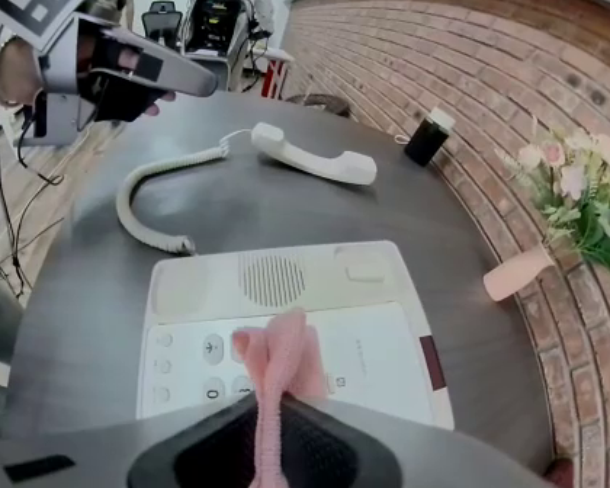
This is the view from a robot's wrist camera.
What is the depth value of the pink cloth near <278, 371>, in m? Number only.
Answer: 0.095
Let me know the depth of point <125, 221>. I need it in m. Number only.
Answer: 0.178
camera to point <156, 281> distance pls
I need it in m. Number only.
Answer: 0.144
What's the distance to point <263, 111> from the camera position, in m? Number only.
Answer: 0.482
Which sits further from the lens, point <183, 182> or point <414, 151>?
Answer: point <414, 151>
